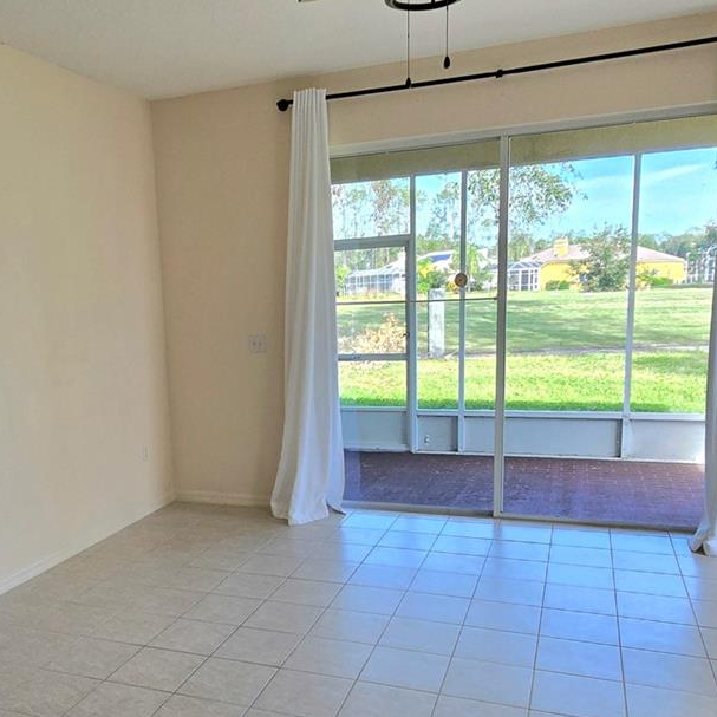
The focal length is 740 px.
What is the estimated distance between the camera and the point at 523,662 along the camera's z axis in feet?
9.66

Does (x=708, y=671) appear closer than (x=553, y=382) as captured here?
Yes

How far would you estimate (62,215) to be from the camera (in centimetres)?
410

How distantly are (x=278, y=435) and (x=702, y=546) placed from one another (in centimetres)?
256

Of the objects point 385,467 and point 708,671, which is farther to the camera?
point 385,467

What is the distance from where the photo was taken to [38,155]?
3.91m

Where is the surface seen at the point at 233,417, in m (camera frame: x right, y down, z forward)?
(-0.90, 0.42, 5.17)

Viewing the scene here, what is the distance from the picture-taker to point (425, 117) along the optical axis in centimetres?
478

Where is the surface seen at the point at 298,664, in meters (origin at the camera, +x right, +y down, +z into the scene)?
(-0.24, 1.22, 2.84)

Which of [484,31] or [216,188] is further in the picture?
[216,188]

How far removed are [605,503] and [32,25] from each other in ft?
13.8

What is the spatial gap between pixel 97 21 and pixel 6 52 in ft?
1.91

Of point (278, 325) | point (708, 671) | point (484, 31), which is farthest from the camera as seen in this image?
point (278, 325)

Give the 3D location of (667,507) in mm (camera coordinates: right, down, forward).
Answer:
(1833, 930, 4833)

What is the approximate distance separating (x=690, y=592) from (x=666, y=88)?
2.63m

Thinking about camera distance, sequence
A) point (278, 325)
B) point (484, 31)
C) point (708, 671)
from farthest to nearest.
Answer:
point (278, 325) → point (484, 31) → point (708, 671)

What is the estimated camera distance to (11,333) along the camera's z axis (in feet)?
11.9

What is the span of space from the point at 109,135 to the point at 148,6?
1390 mm

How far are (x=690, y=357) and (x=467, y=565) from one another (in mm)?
1842

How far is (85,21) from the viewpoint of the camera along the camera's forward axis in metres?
3.49

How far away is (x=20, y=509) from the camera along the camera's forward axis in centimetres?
365

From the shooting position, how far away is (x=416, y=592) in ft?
11.9

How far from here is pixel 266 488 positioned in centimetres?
515
